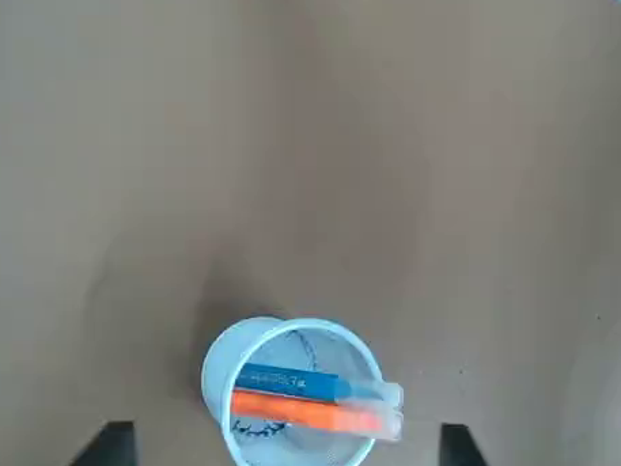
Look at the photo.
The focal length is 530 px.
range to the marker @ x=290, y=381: 288 mm
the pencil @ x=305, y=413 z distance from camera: 269 mm
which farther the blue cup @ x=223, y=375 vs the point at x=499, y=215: the point at x=499, y=215
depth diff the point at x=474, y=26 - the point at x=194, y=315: 104 mm
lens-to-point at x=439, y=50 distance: 437 mm
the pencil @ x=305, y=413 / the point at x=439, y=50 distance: 315 mm
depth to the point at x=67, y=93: 336 mm
